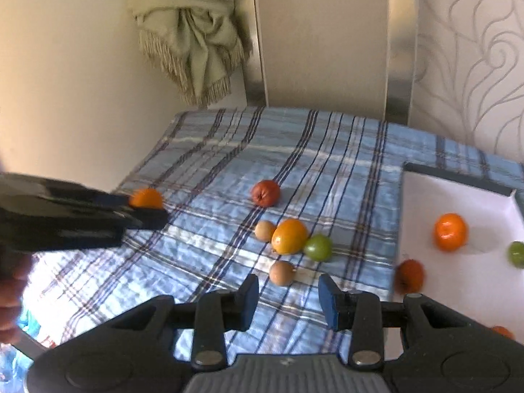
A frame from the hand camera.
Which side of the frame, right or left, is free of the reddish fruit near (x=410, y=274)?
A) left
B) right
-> A)
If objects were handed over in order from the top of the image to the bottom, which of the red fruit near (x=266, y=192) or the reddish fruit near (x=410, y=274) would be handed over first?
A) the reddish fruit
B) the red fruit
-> B)
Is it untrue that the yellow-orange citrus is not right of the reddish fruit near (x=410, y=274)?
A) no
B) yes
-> A)
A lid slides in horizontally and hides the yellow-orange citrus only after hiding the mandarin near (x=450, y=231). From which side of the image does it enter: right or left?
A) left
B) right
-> B)
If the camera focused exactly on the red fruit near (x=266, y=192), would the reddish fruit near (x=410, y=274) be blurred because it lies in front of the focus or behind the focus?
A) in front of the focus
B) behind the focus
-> A)
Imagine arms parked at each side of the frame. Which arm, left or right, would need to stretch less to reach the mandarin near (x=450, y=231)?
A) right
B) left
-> A)
